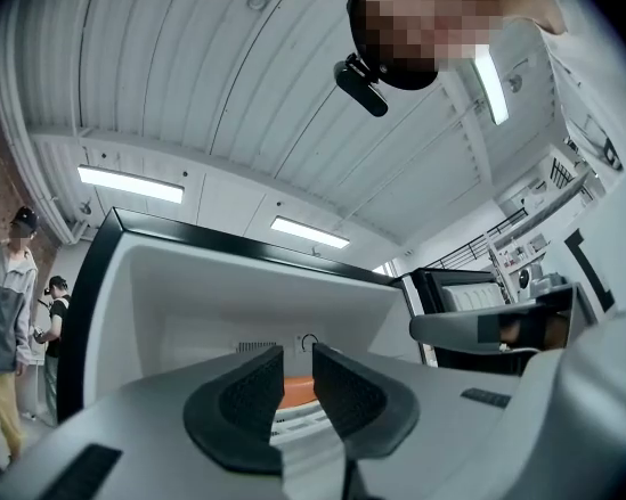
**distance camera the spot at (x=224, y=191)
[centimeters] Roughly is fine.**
184 cm

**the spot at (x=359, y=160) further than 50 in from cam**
Yes

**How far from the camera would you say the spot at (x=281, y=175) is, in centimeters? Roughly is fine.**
184 cm

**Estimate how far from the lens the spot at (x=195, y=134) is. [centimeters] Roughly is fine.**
123 cm

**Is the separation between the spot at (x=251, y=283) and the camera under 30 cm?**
Yes

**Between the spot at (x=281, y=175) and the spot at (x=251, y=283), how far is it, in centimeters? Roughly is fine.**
192 cm

